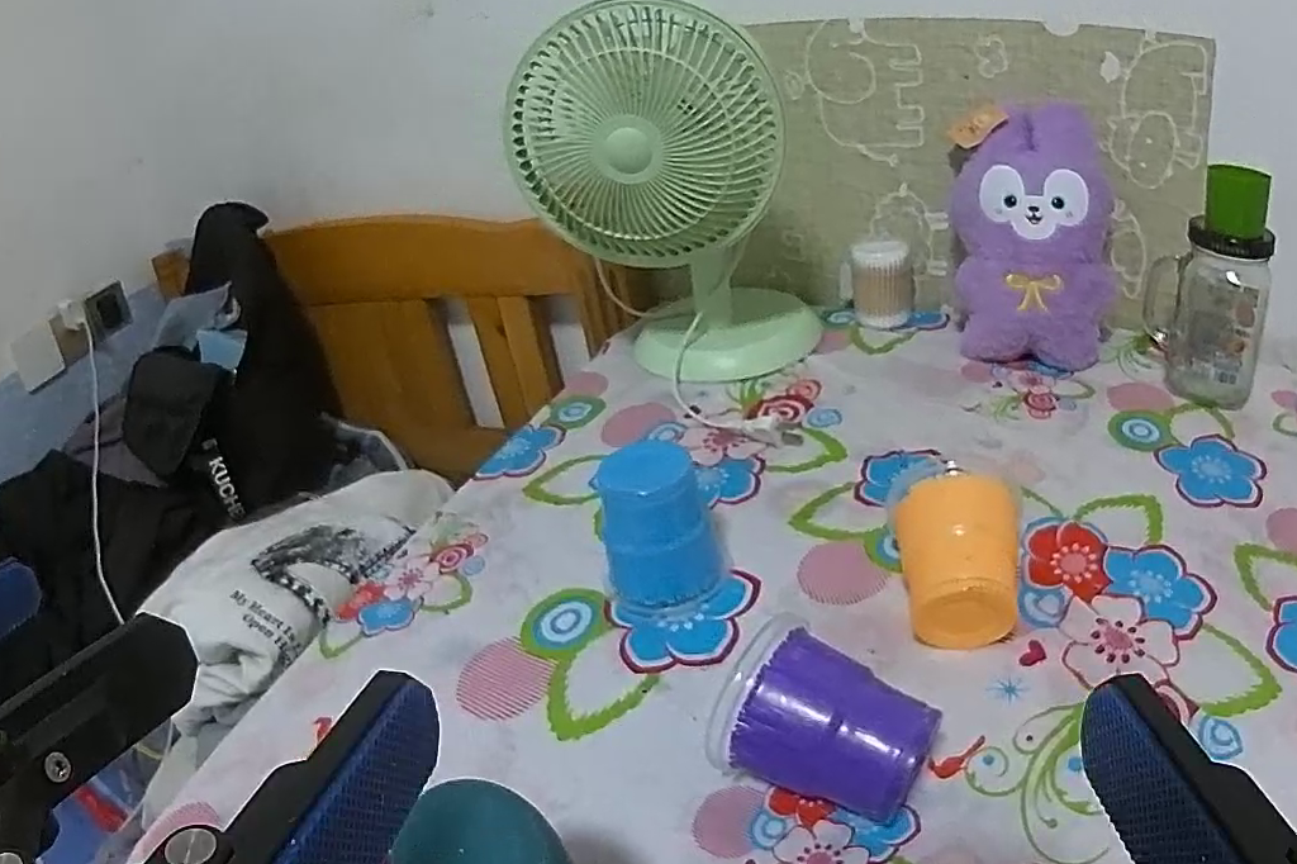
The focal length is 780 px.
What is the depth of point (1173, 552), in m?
0.423
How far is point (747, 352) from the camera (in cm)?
67.5
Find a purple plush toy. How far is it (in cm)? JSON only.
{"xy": [1034, 199], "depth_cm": 58.7}
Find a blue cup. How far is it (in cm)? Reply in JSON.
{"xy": [661, 542], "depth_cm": 41.5}
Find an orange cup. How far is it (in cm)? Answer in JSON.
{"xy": [956, 520], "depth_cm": 38.3}
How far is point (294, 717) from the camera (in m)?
0.377
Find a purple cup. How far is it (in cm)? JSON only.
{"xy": [802, 713], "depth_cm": 29.4}
